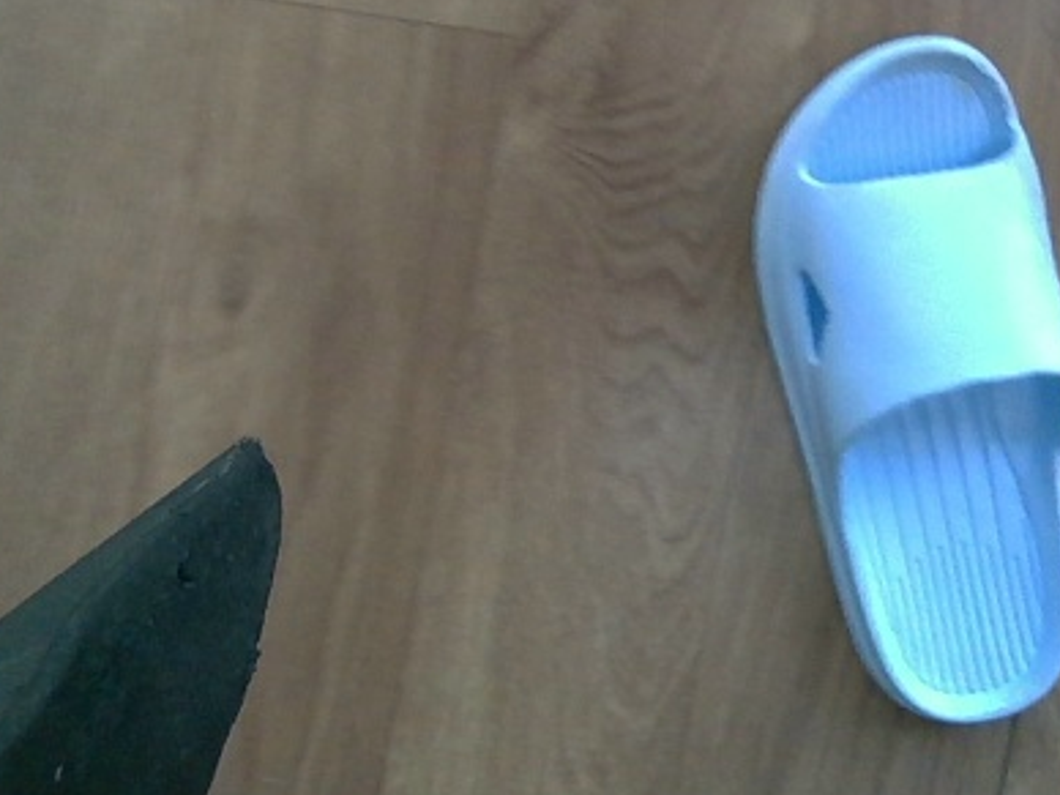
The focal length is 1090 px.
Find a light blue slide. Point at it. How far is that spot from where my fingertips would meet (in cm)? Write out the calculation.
Where the fingertips would meet: at (707, 478), depth ≈ 10.2 cm
Light blue slide: at (932, 370), depth ≈ 34.1 cm
Ahead = object depth − fingertip depth = 34.1 − 10.2 = 23.9 cm
Right of the fingertips ≈ 9.2 cm
Down from the fingertips ≈ 1.7 cm
Total distance = √(ahead² + right² + down²) = √(23.9² + 9.2² + 1.7²) = 25.7 cm
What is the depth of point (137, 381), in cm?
39.0
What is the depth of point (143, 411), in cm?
39.0
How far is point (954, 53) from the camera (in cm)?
37.9
